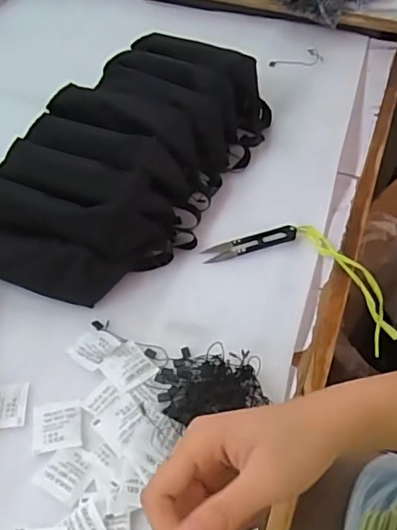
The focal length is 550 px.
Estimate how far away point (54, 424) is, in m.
0.447
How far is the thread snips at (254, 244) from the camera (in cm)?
57.5
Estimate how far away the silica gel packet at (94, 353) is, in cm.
49.2
